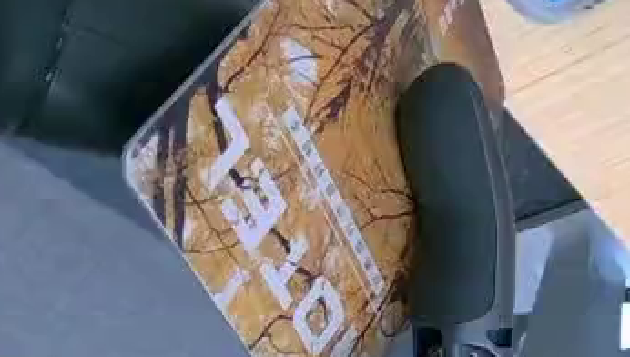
How far into the scene is the point at (558, 208), counting from the camera?
a. 1.4 meters
b. 0.8 meters
a.
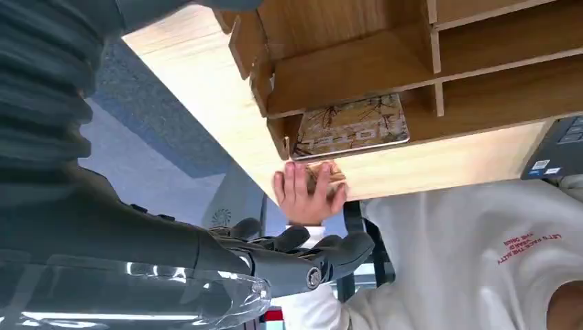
How far into the scene is the point at (471, 302), counting from the camera?
a. 0.6 meters
b. 1.2 meters
a.
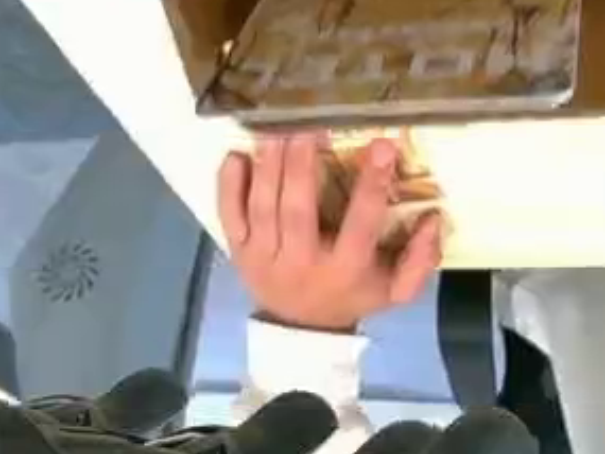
How far into the scene is the point at (582, 149), counting from the camera?
a. 0.3 meters
b. 0.4 meters
c. 0.2 meters
d. 0.7 meters
b.
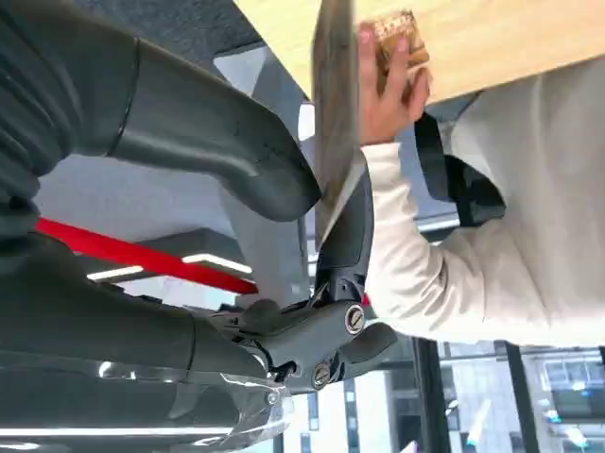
How far into the scene is the point at (492, 250), counting from the camera?
a. 0.3 meters
b. 0.6 meters
b.
